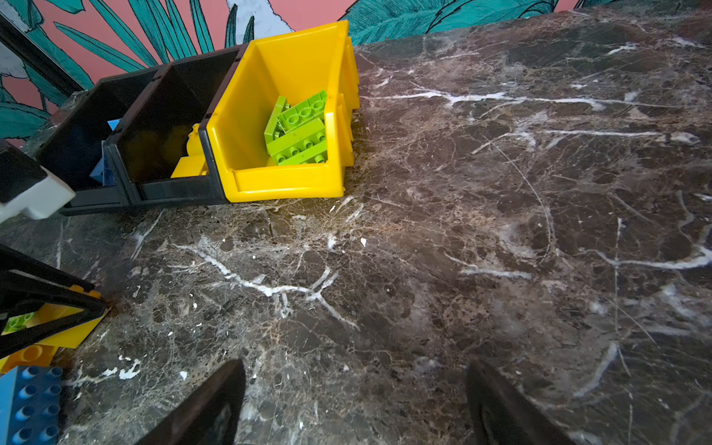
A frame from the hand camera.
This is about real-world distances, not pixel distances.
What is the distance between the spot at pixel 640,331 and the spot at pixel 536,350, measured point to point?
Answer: about 0.062 m
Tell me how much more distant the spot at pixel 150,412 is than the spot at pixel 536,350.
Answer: about 0.037 m
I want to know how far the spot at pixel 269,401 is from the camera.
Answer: about 0.183 m
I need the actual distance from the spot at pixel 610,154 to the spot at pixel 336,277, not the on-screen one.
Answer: about 0.255 m
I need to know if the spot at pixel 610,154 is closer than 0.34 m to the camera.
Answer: yes
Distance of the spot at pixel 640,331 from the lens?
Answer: about 0.154 m
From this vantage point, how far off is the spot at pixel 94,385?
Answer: about 0.221 m
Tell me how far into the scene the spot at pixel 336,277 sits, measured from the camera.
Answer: about 0.217 m
